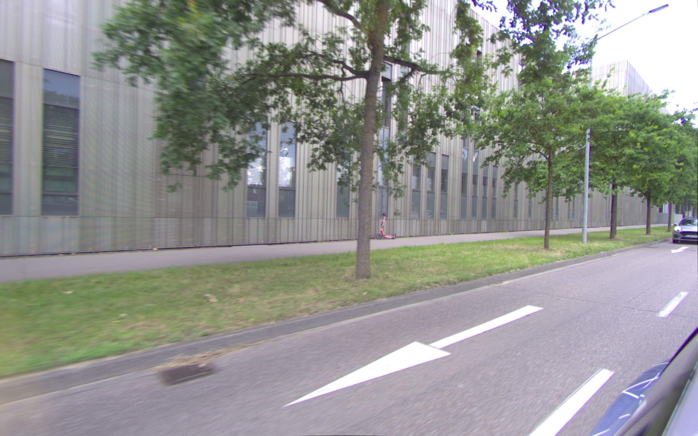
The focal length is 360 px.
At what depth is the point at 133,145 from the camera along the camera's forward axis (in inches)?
419

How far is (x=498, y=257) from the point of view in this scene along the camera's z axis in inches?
435

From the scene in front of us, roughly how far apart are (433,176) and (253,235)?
11.5 m

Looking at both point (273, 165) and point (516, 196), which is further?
point (516, 196)

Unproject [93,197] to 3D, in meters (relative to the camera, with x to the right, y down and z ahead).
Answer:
(-6.95, -0.43, 10.00)

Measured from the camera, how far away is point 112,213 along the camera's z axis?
10294mm

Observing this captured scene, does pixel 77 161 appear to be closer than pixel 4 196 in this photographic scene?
No

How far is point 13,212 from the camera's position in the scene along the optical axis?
8947 mm

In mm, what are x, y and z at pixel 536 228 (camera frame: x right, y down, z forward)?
(15870, 1137, 29759)

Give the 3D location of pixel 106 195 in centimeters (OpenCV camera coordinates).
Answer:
(-674, -51, 1021)

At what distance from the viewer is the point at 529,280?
8410mm

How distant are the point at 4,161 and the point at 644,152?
24409 millimetres

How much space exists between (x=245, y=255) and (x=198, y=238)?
2.33 metres

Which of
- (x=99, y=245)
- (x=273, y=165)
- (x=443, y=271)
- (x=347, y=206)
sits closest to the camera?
(x=443, y=271)

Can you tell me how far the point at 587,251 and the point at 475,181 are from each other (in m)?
11.4

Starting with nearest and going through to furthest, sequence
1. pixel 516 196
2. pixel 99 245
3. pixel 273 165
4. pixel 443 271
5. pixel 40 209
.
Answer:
pixel 443 271 < pixel 40 209 < pixel 99 245 < pixel 273 165 < pixel 516 196

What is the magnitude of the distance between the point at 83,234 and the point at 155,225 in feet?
5.90

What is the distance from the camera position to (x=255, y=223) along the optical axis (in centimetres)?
1327

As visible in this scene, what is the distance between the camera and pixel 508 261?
1000 cm

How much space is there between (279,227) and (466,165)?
13.8 m

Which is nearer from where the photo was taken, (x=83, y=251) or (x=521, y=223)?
(x=83, y=251)

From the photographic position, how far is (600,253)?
1342 centimetres

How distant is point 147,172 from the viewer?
1084 centimetres
